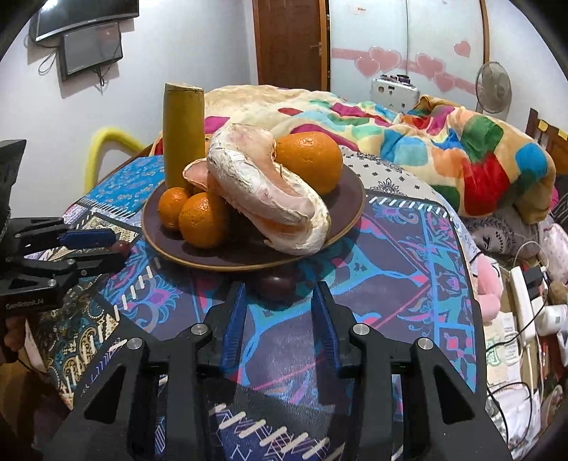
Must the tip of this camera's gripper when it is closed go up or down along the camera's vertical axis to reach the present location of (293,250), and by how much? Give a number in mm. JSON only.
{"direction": "up", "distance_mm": 29}

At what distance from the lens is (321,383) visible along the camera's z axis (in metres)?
0.09

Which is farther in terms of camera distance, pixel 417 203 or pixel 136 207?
pixel 136 207

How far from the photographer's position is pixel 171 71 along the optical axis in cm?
117.7

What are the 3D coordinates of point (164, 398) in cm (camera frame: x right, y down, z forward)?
(-5.6, 8.1, 7.5)

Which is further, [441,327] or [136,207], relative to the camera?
[136,207]

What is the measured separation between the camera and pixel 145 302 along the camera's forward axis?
0.399ft

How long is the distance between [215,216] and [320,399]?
11.5 cm

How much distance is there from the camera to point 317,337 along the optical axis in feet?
0.35

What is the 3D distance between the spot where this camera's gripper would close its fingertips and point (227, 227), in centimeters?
5.3

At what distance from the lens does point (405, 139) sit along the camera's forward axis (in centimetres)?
43.9

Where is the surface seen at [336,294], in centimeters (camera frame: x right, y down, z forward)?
(3.5, 3.5, 12.6)

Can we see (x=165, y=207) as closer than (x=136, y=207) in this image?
Yes

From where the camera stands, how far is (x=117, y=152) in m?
1.02

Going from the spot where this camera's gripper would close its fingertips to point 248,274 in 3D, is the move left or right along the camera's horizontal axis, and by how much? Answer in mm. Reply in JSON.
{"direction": "left", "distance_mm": 19}

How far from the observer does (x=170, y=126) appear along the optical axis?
0.461ft

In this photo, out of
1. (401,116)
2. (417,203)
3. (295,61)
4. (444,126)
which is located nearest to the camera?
(417,203)

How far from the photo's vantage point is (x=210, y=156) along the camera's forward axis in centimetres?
11.4

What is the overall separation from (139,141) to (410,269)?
1.60 meters

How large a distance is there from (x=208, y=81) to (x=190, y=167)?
2.12 meters

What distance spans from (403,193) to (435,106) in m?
0.89

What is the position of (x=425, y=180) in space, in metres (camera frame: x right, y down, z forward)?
(0.304, -0.113, 0.369)

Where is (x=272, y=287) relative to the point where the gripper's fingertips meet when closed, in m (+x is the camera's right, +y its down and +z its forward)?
(-0.004, -0.008, -0.012)

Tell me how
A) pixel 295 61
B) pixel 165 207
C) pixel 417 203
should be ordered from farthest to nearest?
pixel 295 61 > pixel 417 203 > pixel 165 207

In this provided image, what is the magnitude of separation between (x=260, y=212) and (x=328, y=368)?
0.09 meters

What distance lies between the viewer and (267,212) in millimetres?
104

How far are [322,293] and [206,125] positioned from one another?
61.3cm
